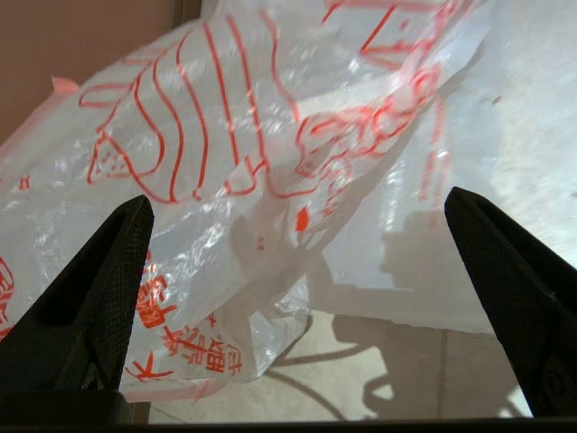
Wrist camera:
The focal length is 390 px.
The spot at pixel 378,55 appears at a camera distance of 0.30 meters.
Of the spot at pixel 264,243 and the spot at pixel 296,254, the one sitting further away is the spot at pixel 296,254.
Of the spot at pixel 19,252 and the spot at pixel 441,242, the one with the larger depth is the spot at pixel 441,242.
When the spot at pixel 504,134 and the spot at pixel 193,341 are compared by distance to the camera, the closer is the spot at pixel 193,341.
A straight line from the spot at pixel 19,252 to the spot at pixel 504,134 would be 0.36 meters long.
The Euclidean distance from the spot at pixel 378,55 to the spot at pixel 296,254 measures 0.16 meters.
